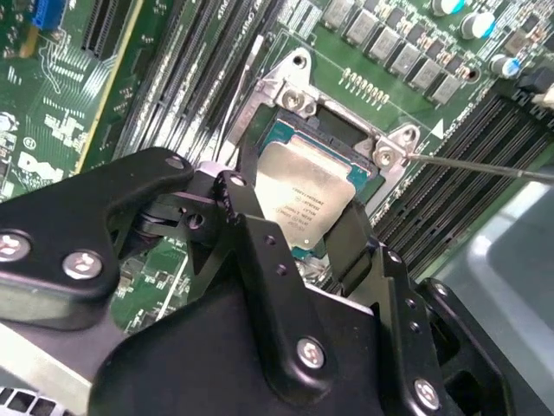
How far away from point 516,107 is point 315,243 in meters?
0.100

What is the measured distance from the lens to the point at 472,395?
88 mm

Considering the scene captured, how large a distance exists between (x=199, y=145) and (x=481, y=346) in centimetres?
12.3

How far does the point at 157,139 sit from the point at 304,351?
0.378 ft

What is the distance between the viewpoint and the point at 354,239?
0.435 feet

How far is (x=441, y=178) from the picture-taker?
0.512ft

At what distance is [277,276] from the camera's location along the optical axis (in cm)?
7.5

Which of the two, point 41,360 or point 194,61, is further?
point 194,61

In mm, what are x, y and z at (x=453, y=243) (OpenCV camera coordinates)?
(90, 19, 173)

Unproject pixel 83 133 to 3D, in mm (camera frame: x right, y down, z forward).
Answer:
(-83, -31, 146)

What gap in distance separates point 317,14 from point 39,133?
126mm

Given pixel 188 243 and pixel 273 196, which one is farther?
pixel 273 196

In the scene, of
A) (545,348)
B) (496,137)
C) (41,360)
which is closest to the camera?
(41,360)

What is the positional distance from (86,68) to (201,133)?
5.0cm

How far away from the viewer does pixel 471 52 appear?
13.3cm

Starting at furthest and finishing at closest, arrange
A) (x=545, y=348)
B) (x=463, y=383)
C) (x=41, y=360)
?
1. (x=545, y=348)
2. (x=463, y=383)
3. (x=41, y=360)

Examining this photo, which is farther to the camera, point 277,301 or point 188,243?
point 188,243

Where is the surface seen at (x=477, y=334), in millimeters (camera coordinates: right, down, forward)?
(59, 37, 99)

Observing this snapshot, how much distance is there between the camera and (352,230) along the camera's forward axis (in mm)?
137

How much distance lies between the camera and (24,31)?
0.382ft

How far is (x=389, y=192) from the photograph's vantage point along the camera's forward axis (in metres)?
0.160

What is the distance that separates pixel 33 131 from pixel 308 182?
12.0cm

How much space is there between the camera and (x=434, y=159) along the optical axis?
0.136m
